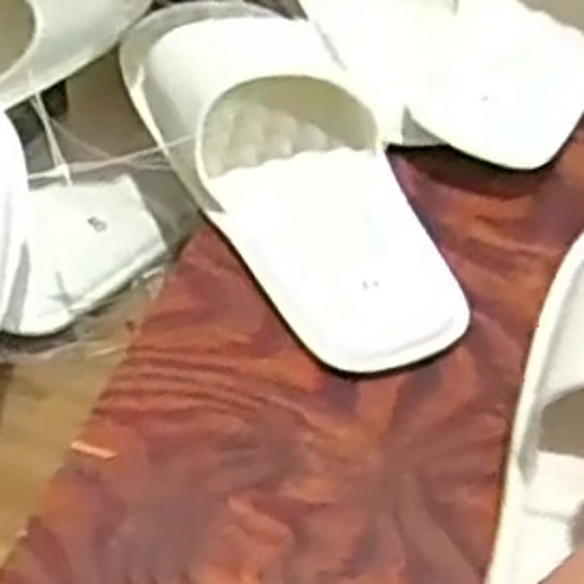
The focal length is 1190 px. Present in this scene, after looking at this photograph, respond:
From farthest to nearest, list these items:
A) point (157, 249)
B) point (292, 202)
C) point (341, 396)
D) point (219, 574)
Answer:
point (157, 249), point (292, 202), point (341, 396), point (219, 574)

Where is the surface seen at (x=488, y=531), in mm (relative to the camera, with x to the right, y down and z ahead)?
(72, 88, 436)

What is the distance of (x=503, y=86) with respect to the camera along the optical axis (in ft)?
1.902

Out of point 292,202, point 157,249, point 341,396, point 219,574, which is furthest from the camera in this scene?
point 157,249

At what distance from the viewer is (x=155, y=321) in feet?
1.655

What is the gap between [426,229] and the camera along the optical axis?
53.6 cm

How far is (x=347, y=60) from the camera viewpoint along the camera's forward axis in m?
0.603

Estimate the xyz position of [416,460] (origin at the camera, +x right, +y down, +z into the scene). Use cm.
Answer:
(4.8, 6.6, 46.1)

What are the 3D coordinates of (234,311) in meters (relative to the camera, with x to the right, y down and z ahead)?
(-0.024, 0.008, 0.508)

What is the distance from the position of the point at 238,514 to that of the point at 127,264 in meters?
0.181

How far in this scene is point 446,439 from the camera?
46.9 centimetres

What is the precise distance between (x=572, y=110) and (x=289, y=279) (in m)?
0.179

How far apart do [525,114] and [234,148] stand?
14.0cm

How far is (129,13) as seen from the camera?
1.959ft

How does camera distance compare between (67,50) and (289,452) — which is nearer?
(289,452)

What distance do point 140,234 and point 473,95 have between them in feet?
0.584

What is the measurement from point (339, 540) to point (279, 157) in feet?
0.645

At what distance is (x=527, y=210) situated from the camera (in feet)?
1.811

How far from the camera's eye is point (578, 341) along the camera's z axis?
1.500ft

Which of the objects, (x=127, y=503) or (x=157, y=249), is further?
(x=157, y=249)

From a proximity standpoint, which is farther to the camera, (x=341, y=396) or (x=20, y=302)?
(x=20, y=302)

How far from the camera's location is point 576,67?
60.4cm

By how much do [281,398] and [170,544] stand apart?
7.8cm
